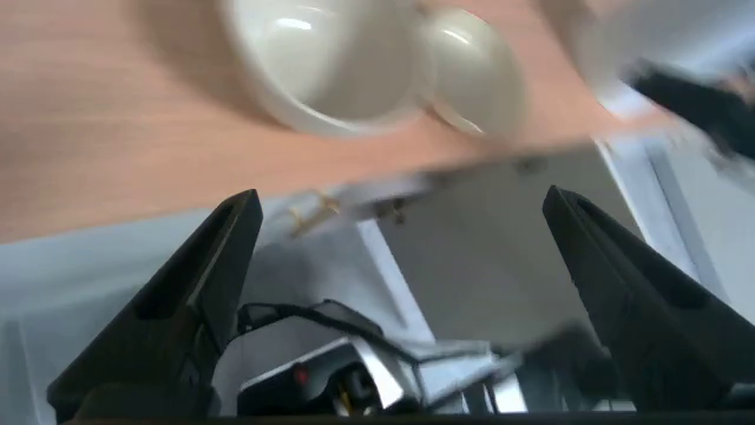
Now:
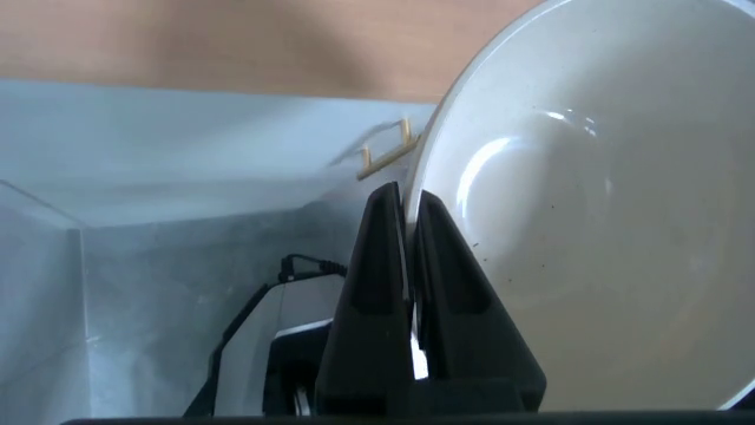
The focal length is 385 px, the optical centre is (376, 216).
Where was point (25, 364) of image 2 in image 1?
out of view
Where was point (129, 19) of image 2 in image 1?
[20, 191]
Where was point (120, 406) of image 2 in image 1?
out of view
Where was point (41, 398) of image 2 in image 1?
out of view
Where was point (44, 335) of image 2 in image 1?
out of view
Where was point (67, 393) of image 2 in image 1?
out of view
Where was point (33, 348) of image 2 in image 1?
out of view
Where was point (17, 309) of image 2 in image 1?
out of view
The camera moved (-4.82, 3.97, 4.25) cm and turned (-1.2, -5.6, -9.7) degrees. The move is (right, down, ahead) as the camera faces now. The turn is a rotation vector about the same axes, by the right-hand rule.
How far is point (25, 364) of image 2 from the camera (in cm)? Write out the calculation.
Same point in image 1: out of view, so can't triangulate
Depth ~ 46.4 cm
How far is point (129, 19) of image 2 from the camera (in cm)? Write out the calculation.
Same point in image 1: (20, 191)
Lens distortion: small
Corrected for the turn = (20, 191) rotated by (1.2, 5.6, 9.7) degrees = (92, 133)
Parallax in y = 133 - 19 = 114 px
Pixels from centre = 133 - 216 = -83 px
Depth = (focal length * move down - pixels from centre * move ahead) / parallax = (385 * 3.97 - (-83) * 4.25) / 114 = (1528.45 - (-352.75)) / 114 = 1881.2 / 114 = 16.5 cm
